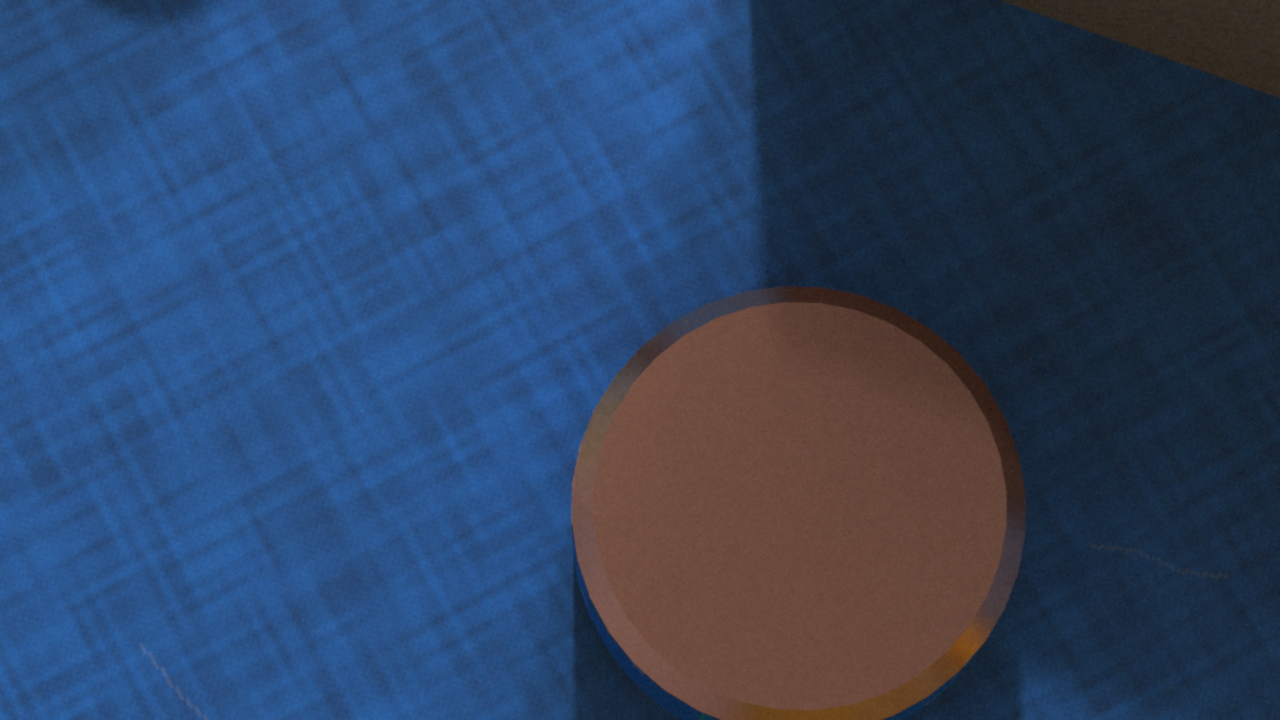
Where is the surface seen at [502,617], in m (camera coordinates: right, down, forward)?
(-0.027, 0.050, 0.694)

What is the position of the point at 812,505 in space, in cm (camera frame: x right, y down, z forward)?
(3.2, 2.7, 66.4)

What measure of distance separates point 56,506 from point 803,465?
14.8 cm

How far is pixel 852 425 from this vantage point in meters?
0.667

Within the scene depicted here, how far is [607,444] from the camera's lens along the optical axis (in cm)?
66.6

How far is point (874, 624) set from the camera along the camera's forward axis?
2.162 ft

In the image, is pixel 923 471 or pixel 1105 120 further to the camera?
pixel 1105 120

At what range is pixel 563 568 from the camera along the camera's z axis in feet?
2.284

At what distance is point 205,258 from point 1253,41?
210mm

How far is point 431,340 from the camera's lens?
70.6cm

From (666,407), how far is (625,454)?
12 mm

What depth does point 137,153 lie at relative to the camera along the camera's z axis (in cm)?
71.3

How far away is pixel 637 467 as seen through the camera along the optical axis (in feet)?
2.181

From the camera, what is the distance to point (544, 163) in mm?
713

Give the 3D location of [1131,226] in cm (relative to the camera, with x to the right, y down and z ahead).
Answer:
(9.8, -2.7, 71.2)

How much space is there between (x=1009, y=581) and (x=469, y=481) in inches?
4.31

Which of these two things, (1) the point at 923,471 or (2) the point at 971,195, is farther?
(2) the point at 971,195

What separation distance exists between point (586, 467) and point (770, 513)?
3.5 centimetres

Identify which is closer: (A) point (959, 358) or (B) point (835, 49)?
(A) point (959, 358)

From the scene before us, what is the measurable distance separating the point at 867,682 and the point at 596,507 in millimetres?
60

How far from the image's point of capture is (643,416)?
66.7cm
